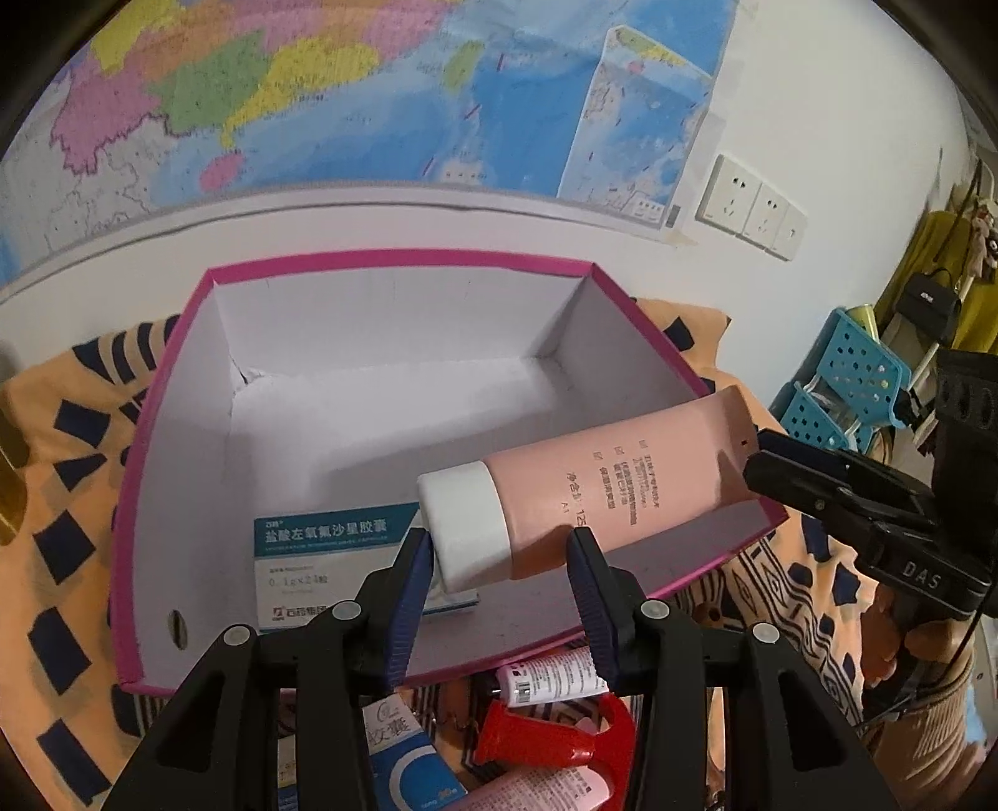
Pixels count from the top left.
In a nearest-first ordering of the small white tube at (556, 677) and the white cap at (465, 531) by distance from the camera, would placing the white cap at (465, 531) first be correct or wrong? correct
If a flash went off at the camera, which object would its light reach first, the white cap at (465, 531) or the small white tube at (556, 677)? the white cap
